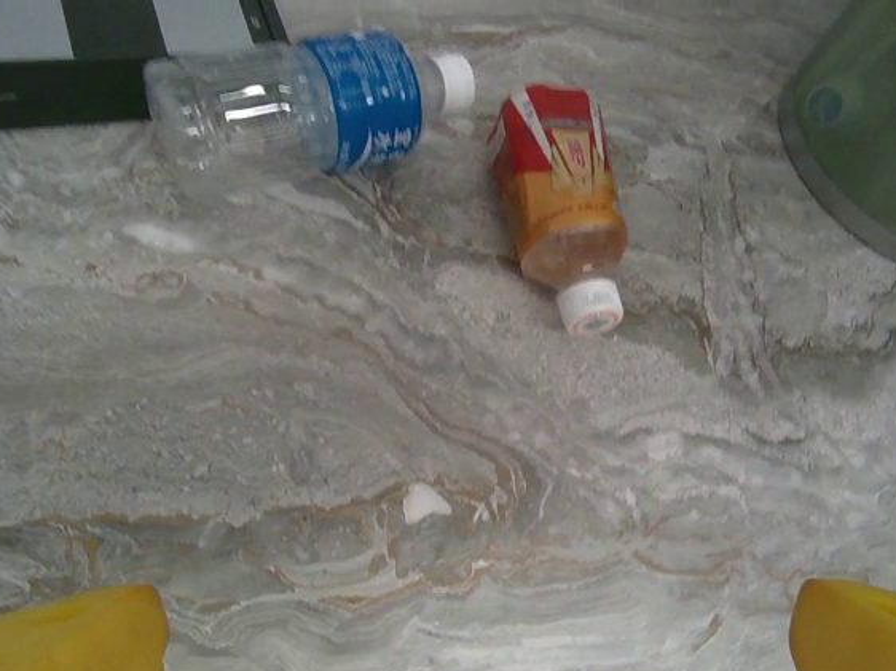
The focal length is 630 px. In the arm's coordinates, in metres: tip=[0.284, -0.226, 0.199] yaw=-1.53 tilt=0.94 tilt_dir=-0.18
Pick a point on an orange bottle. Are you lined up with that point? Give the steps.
Orange bottle: at (563, 192)
Where the gripper would land if lowered straight down: (348, 666)
Error right in the picture ≈ 0.080 m
Error up in the picture ≈ 0.211 m
Picture right, in the arm's axes = (cos(yaw), sin(yaw)) = (cos(-1.53), sin(-1.53)) = (0.041, -0.999)
Picture up, in the arm's axes = (-sin(yaw), cos(yaw)) = (0.999, 0.041)
Move = error right * picture right + error up * picture up = 0.080 * (0.041, -0.999) + 0.211 * (0.999, 0.041) = (0.214, -0.071) m
New position = tip + move = (0.284, -0.226) + (0.214, -0.071) = (0.498, -0.297) m
Length of the move = sqrt(0.214^2 + (-0.071)^2) = 0.225 m
Lined up (within 0.02 m)? 0.225 >= 0.02, so no
